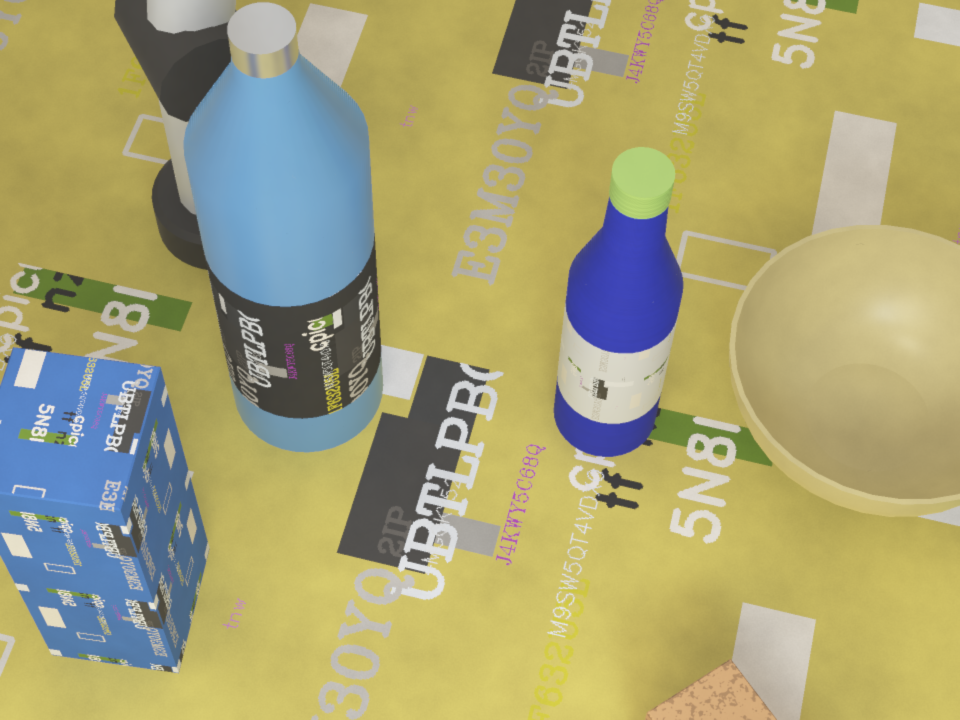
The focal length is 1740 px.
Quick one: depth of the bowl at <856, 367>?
Its depth is about 103.4 cm.
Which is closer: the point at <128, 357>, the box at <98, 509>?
The box at <98, 509> sits closer.
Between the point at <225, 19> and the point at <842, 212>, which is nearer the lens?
It looks like the point at <225, 19> is nearer.
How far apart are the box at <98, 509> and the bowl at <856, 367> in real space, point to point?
It comes to 48.0 cm.
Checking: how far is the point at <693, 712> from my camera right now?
It's 85.5 cm away.
